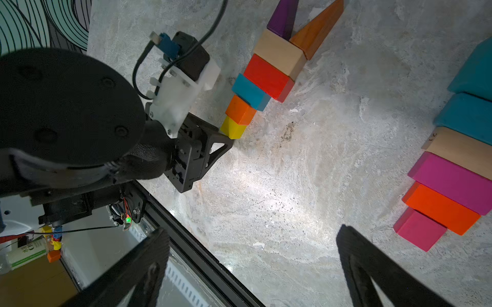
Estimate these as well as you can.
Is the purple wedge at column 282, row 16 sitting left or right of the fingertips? The purple wedge at column 282, row 16? right.
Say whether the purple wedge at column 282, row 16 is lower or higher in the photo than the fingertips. The purple wedge at column 282, row 16 is higher in the photo.
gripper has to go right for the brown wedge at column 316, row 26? yes
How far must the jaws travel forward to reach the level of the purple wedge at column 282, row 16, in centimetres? Something like 19.6 cm.
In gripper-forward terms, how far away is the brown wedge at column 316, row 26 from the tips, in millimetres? The brown wedge at column 316, row 26 is 175 mm ahead.
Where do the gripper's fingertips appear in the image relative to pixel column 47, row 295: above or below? In the image, the gripper's fingertips are above pixel column 47, row 295.
